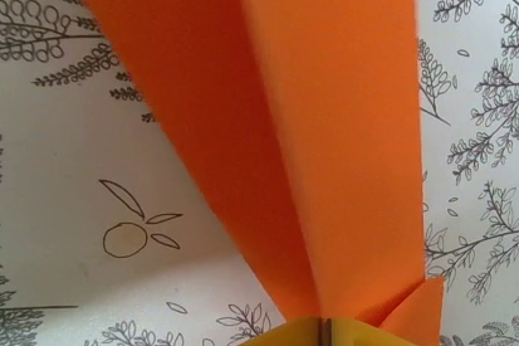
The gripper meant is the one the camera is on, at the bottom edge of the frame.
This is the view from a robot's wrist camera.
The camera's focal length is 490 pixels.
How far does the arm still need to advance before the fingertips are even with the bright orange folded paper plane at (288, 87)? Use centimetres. 2.3
